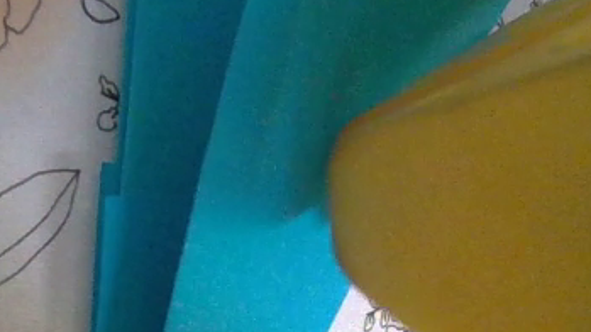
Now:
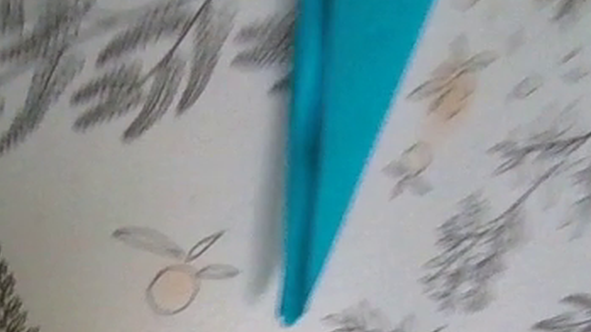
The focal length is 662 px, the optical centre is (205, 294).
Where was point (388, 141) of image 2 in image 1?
out of view
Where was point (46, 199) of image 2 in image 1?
out of view
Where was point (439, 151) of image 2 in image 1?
out of view
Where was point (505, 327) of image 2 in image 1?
out of view
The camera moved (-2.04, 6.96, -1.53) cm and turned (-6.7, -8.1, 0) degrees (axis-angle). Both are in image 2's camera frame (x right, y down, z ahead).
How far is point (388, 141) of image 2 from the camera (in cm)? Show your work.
Same point in image 1: out of view, so can't triangulate
Depth ≈ 11.8 cm
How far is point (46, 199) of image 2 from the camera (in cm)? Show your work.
Same point in image 1: out of view, so can't triangulate
Depth ≈ 9.4 cm
